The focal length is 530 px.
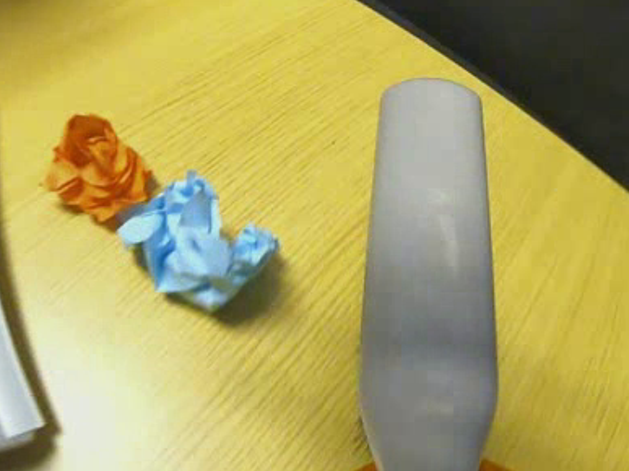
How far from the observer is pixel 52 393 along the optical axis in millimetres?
185

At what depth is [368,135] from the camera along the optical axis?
29.3 cm

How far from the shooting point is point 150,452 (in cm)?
18.1

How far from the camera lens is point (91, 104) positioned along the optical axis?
26.2cm

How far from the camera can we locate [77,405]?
18.5 cm

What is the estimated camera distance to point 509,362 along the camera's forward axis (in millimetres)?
234

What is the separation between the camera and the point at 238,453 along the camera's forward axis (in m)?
0.19

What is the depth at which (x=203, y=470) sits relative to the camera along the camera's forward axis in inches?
7.17

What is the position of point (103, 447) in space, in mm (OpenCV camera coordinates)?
(-87, 91, 178)

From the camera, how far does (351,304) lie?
0.23 m
